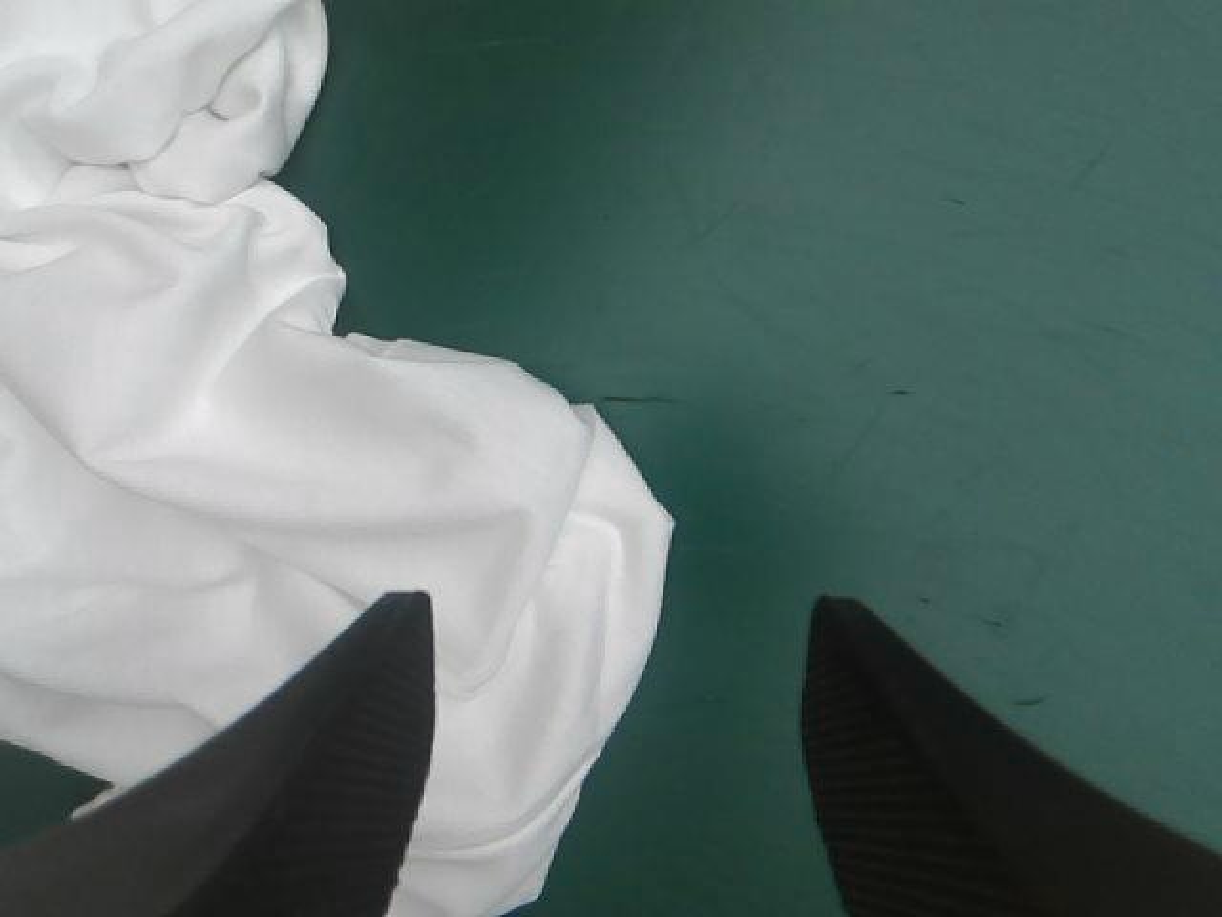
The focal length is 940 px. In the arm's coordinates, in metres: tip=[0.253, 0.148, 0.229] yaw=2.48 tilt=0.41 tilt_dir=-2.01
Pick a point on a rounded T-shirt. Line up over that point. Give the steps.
Rounded T-shirt: pixel (231, 440)
Spot straight below the gripper: (659, 548)
Offset right in the picture ≈ -0.118 m
Offset up in the picture ≈ 0.027 m
Picture right, in the arm's axes = (cos(yaw), sin(yaw)) = (cos(2.48), sin(2.48)) = (-0.789, 0.614)
Picture up, in the arm's axes = (-sin(yaw), cos(yaw)) = (-0.614, -0.789)
Move = offset right × picture right + offset up × picture up = -0.118 × (-0.789, 0.614) + 0.027 × (-0.614, -0.789) = (0.077, -0.094) m
New position = tip + move = (0.253, 0.148) + (0.077, -0.094) = (0.330, 0.054) m
Length of the move = √(0.077² + (-0.094)²) = 0.122 m
Lined up before the move (within 0.02 m)? 0.122 ≥ 0.02, so no
